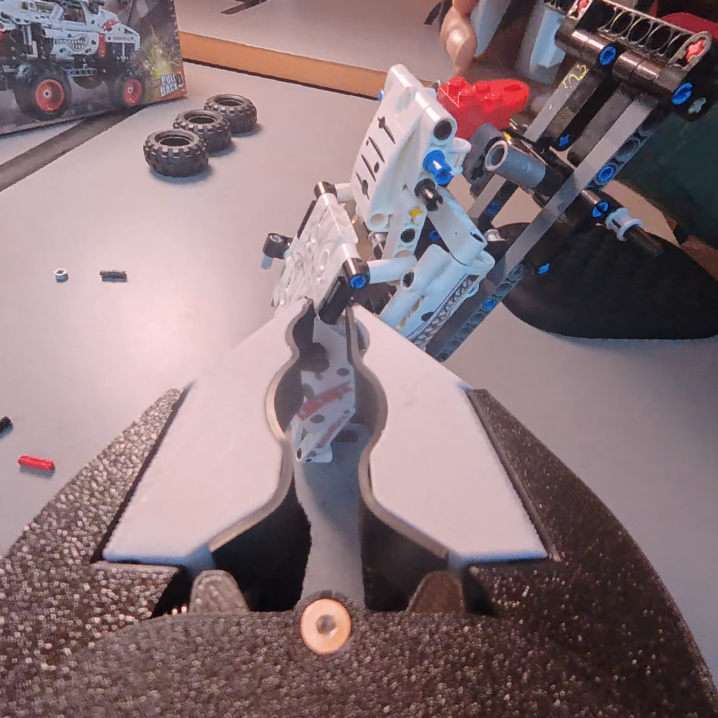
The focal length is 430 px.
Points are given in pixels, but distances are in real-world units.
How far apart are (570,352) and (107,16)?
521 mm

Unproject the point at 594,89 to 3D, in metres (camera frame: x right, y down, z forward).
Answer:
(0.068, -0.078, 0.129)

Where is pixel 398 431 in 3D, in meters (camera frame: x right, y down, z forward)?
(0.007, 0.015, 0.087)

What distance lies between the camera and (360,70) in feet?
1.896

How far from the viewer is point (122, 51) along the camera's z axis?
43.2 cm

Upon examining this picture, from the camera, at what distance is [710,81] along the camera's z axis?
0.108 m

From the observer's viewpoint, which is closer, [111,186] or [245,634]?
[245,634]

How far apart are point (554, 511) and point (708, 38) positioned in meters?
0.118

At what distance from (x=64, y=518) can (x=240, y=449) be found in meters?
0.029

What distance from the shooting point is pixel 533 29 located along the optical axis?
226 mm

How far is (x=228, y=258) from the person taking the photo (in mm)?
318

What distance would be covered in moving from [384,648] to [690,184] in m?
0.394

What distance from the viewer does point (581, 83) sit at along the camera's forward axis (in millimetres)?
131

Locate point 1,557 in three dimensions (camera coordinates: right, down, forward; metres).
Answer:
(-0.145, 0.080, 0.168)

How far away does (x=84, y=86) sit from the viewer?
0.422 m

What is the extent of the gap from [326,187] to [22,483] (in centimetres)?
18.6

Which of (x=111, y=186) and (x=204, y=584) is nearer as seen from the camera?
(x=204, y=584)

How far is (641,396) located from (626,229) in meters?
0.185

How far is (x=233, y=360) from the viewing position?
0.341ft

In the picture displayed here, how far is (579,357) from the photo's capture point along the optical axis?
300 mm
